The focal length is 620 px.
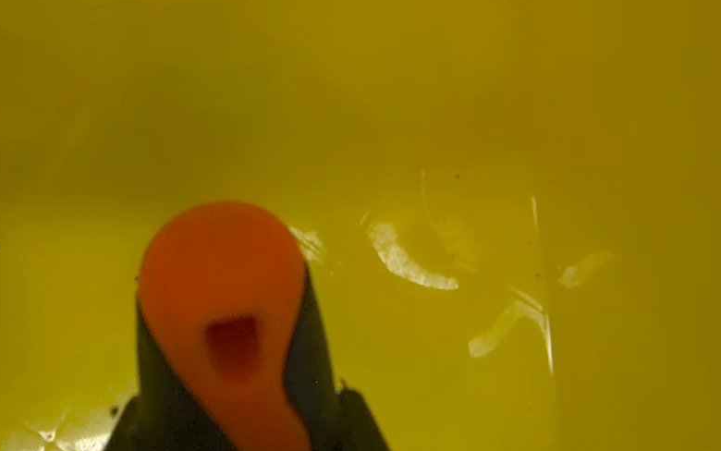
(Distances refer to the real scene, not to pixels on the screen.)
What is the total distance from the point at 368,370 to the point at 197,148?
0.070 metres

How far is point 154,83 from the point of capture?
0.137 metres

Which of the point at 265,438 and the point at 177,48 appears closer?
the point at 265,438

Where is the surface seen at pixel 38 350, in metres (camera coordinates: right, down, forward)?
(-0.077, 0.028, 0.145)

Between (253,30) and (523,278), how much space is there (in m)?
0.094

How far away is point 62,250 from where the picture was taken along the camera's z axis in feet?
0.462

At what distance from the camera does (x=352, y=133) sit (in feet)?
0.512

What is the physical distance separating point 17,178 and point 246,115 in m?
0.055

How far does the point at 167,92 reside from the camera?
5.47 inches

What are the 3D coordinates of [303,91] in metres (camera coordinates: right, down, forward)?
(-0.014, -0.031, 0.149)

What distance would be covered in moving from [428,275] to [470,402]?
0.035 m

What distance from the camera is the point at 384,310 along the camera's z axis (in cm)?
17.1

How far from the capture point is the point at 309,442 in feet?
0.251

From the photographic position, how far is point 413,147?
16.2cm

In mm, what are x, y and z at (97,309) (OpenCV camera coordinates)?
(-63, 18, 148)

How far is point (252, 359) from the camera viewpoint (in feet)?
0.236

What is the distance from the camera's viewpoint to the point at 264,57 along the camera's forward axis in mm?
144

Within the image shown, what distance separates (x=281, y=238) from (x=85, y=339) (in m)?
0.096

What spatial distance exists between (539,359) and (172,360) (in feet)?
0.449

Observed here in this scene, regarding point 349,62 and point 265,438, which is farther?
point 349,62
